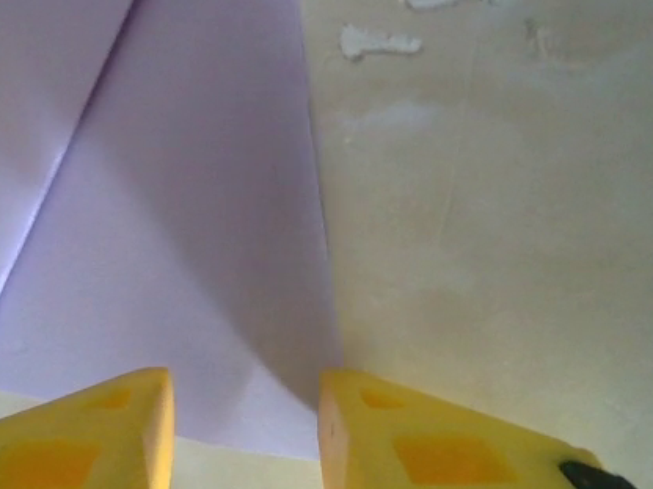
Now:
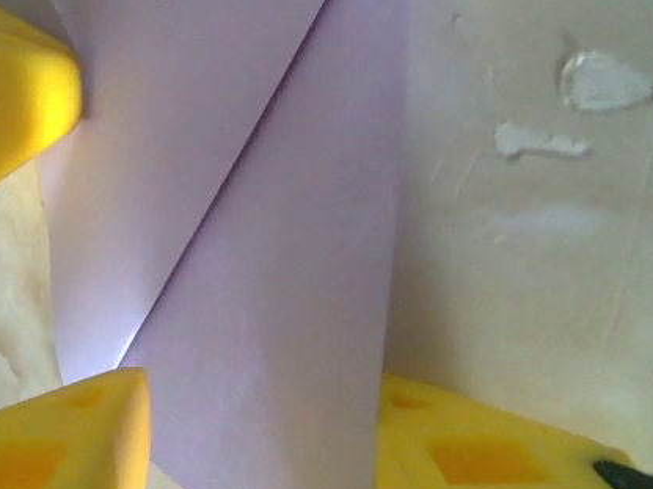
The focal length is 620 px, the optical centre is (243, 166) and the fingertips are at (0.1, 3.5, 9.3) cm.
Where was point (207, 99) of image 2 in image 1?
[61, 23]
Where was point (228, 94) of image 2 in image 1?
[82, 16]
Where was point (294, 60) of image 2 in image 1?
out of view
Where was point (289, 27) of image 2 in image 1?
out of view
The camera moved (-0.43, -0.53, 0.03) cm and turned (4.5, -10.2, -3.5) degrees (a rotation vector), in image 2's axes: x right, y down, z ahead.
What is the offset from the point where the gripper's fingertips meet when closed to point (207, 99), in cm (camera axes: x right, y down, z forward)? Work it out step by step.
In image 1: (61, 23)
Lens distortion: small
Without the rotation = (61, 23) rotated by (-4.5, 10.2, 3.5) degrees = (185, 70)
Shift in y = 70 - 99 = -29 px
Pixels from centre = 70 - 166 = -96 px
Depth = (focal length * move down - pixels from centre * move ahead) / shift = (620 * (-0.53) - (-96) * 0.03) / (-29) = (-328.6 - (-2.88)) / (-29) = -325.72 / (-29) = 11.2 cm
Right of the camera = (x - centre x) * depth / focal length = (207 - 243) * 11.2 / 620 = -0.7 cm
Down from the camera = (y - centre y) * depth / focal length = (99 - 166) * 11.2 / 620 = -1.2 cm
From the fingertips = (right, down, depth) - fingertips = (-0.7, -1.2, 11.2) - (0.1, 3.5, 9.3) = (-0.8, -4.7, 1.9) cm
Between the fingers? no
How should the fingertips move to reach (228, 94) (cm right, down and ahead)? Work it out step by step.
In image 1: (82, 16)
Lens distortion: small
Without the rotation = (82, 16) rotated by (-4.5, 10.2, 3.5) degrees = (205, 64)
Shift in y = 64 - 94 = -30 px
Pixels from centre = 64 - 166 = -102 px
Depth = (focal length * move down - pixels from centre * move ahead) / shift = (620 * (-0.53) - (-102) * 0.03) / (-30) = (-328.6 - (-3.06)) / (-30) = -325.54 / (-30) = 10.9 cm
Right of the camera = (x - centre x) * depth / focal length = (228 - 243) * 10.9 / 620 = -0.3 cm
Down from the camera = (y - centre y) * depth / focal length = (94 - 166) * 10.9 / 620 = -1.3 cm
From the fingertips = (right, down, depth) - fingertips = (-0.3, -1.3, 10.9) - (0.1, 3.5, 9.3) = (-0.4, -4.8, 1.6) cm
Between the fingers? no
